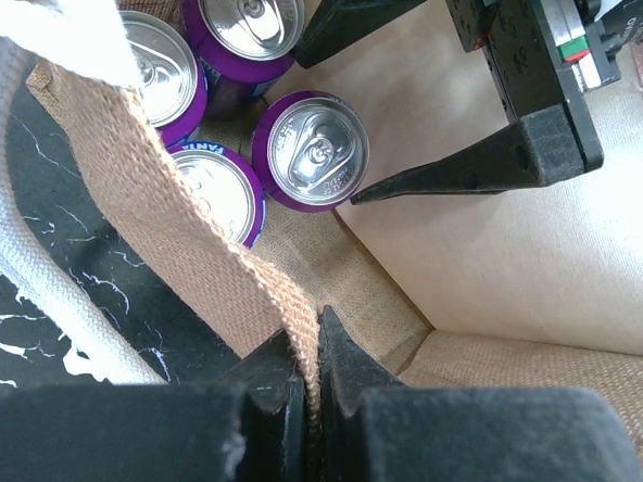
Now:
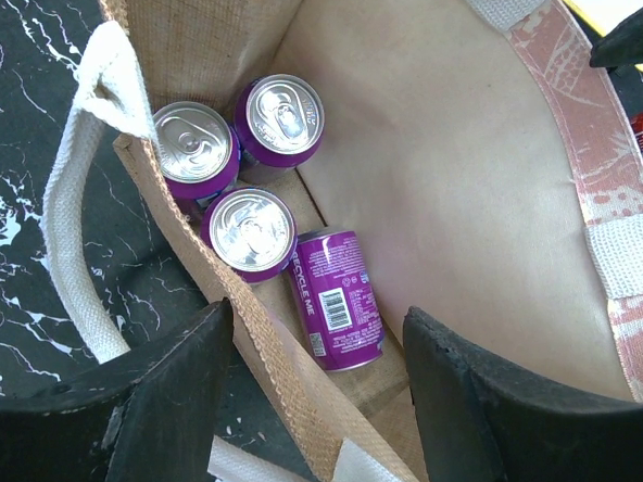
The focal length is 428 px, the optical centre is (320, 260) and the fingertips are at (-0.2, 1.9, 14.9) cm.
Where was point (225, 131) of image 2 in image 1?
[185, 53]
